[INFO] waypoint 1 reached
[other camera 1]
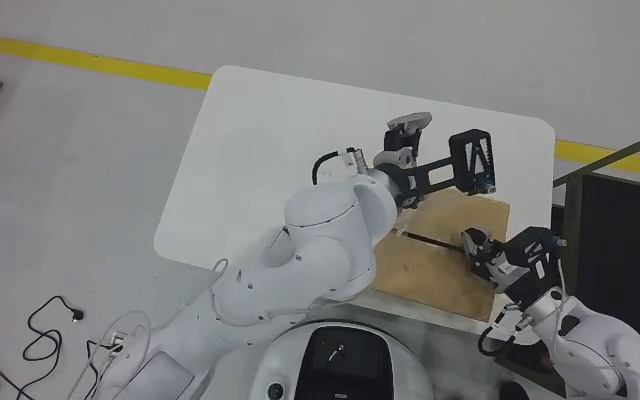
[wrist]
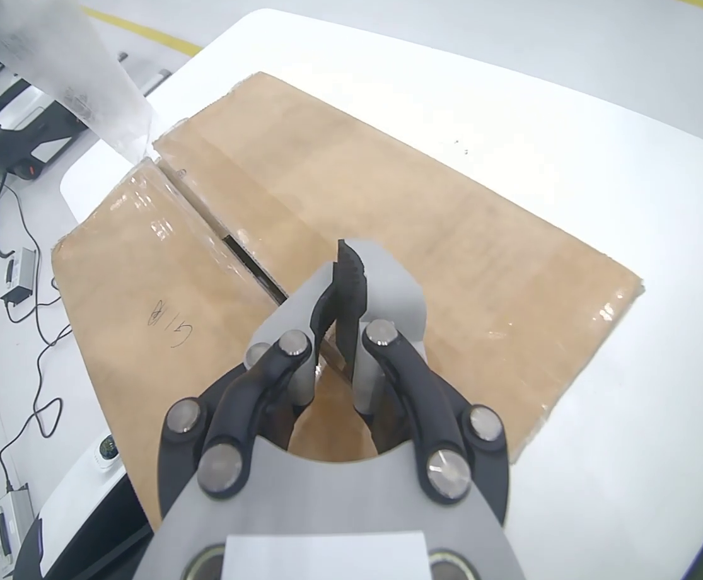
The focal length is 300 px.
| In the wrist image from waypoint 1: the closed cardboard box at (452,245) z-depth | 16 centimeters |
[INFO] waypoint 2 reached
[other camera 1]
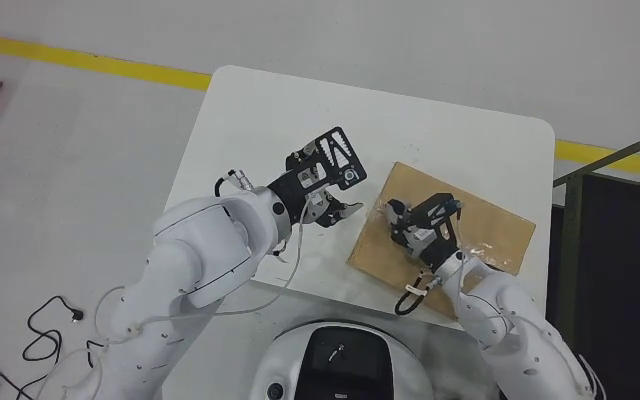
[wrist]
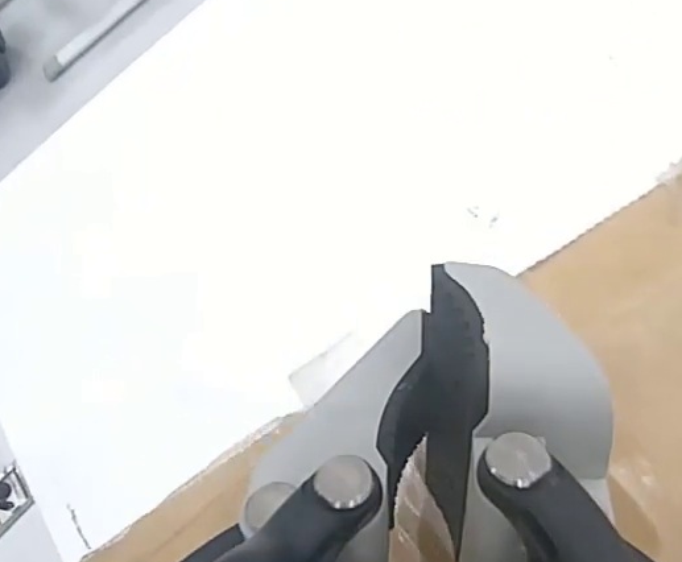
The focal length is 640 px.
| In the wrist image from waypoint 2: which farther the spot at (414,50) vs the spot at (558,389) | the spot at (414,50) |
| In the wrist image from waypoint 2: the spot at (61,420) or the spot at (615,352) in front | the spot at (615,352) |
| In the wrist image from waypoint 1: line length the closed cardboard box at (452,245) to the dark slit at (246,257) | 12 centimeters |
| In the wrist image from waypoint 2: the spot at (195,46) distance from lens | 60 centimeters |
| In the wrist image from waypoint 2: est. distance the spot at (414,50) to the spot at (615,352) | 39 centimeters |
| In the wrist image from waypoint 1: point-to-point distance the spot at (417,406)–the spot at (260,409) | 4 centimeters |
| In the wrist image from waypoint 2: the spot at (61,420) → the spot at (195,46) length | 35 centimeters |
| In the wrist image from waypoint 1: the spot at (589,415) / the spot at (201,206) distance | 35 centimeters |
